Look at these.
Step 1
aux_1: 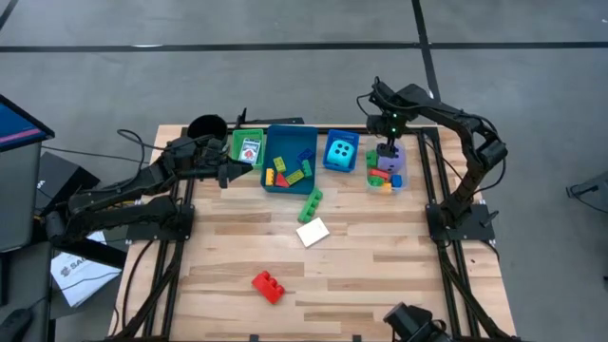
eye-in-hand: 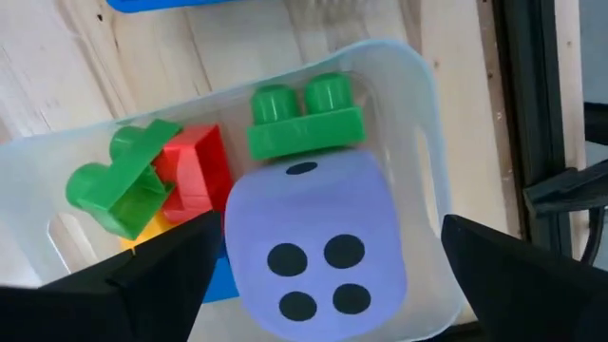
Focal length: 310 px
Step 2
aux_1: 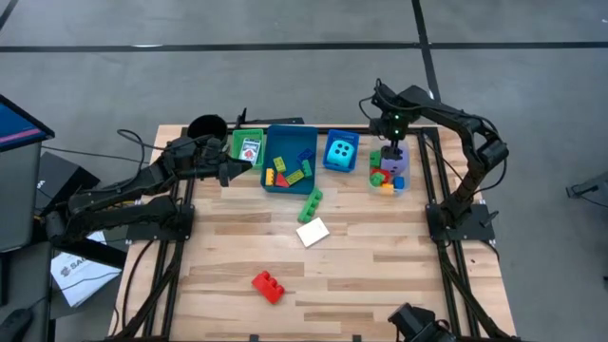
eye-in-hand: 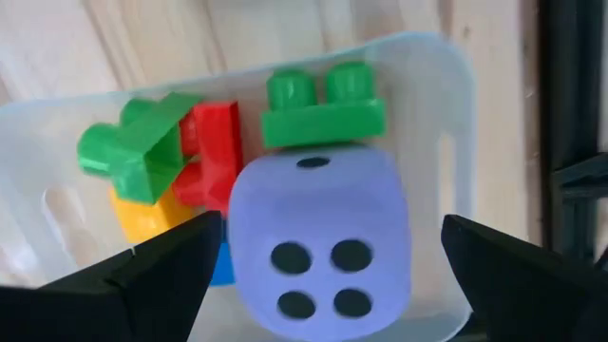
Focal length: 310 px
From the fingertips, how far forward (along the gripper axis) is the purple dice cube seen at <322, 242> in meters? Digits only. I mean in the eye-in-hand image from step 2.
0.009
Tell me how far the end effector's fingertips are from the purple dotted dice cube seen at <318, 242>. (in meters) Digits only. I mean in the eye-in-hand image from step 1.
0.019
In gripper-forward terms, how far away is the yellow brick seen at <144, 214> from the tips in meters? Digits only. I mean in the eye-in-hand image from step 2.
0.058
